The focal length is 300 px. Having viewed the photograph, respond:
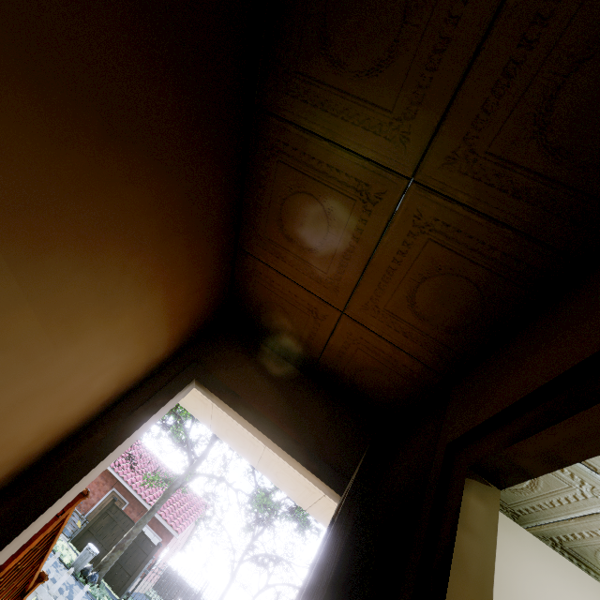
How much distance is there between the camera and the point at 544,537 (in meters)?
2.25

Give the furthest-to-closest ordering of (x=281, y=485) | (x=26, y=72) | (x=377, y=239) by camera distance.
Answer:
(x=281, y=485)
(x=377, y=239)
(x=26, y=72)

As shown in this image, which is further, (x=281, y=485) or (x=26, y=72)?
(x=281, y=485)

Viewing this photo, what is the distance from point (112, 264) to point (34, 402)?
2.75 ft

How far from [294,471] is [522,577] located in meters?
2.63

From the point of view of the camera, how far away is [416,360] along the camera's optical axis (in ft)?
6.68

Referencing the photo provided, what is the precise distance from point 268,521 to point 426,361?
37186mm

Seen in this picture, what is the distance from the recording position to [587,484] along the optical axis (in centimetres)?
183

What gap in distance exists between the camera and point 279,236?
2125 millimetres

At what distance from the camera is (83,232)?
4.24 ft

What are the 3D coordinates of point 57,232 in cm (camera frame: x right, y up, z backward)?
(-97, 27, -120)

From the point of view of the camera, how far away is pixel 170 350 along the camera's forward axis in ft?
7.95

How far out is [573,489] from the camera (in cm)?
190

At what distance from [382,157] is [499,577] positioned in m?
2.84

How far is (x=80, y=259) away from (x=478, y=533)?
1991 mm

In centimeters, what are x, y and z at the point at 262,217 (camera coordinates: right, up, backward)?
(-26, 58, -212)

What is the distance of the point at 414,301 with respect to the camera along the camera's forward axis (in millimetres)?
1817

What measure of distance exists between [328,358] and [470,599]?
1638 mm

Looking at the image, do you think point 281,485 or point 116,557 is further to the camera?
point 116,557

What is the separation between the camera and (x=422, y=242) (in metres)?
1.61

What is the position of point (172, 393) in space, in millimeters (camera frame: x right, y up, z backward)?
(-1008, -735, -2363)

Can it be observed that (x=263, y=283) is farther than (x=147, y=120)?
Yes

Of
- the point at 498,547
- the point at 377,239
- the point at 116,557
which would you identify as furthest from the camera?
the point at 116,557
